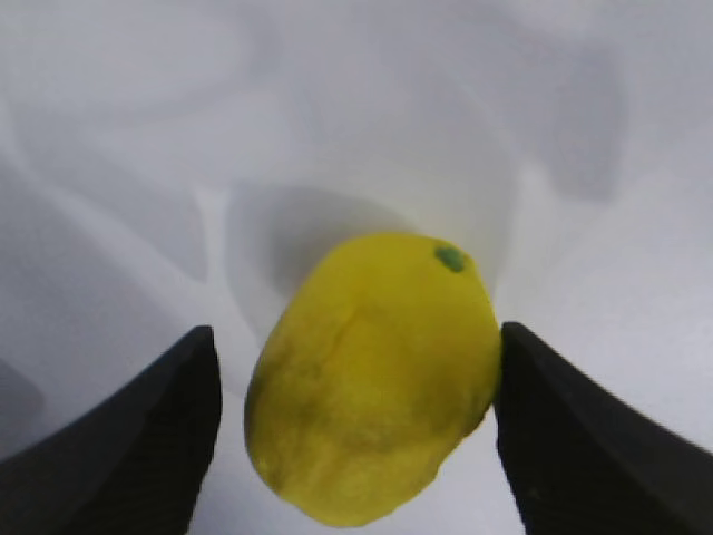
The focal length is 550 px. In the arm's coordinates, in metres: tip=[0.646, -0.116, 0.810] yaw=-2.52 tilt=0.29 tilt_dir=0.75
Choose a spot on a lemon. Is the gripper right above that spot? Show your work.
Lemon: at (377, 372)
Spot straight below the gripper: (353, 361)
Offset right in the picture ≈ 0.009 m
Offset up in the picture ≈ 0.014 m, after correcting for the viewing angle (in raw pixels, the point is below the landing spot)
Picture right, in the arm's axes = (cos(yaw), sin(yaw)) = (cos(-2.52), sin(-2.52)) = (-0.813, -0.582)
Picture up, in the arm's axes = (-sin(yaw), cos(yaw)) = (0.582, -0.813)
Move = offset right × picture right + offset up × picture up = 0.009 × (-0.813, -0.582) + 0.014 × (0.582, -0.813) = (0.001, -0.017) m
New position = tip + move = (0.646, -0.116) + (0.001, -0.017) = (0.647, -0.133) m
Length of the move = √(0.001² + (-0.017)²) = 0.017 m
Lined up (within 0.02 m)? 0.017 < 0.02, so yes
